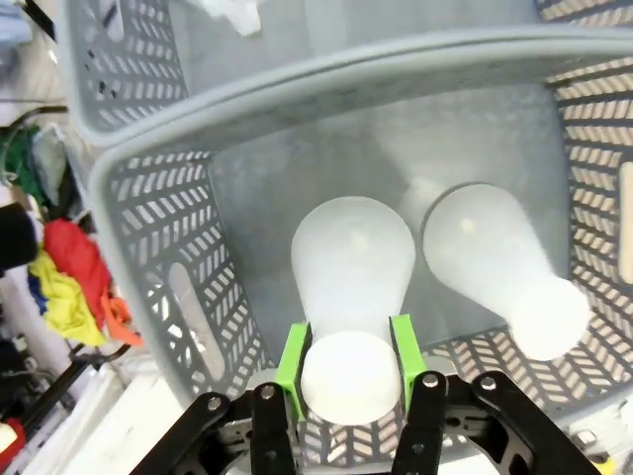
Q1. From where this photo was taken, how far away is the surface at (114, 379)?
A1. 144.3 cm

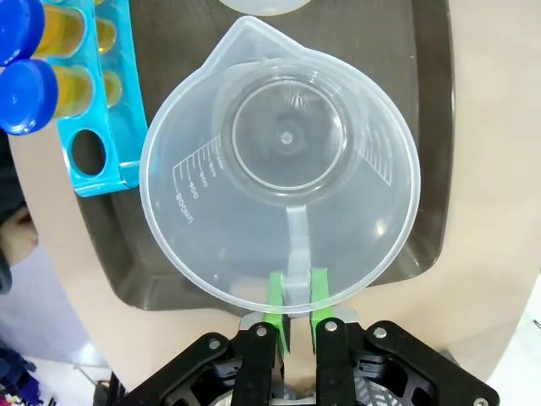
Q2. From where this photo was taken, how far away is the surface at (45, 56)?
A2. 11.2 cm

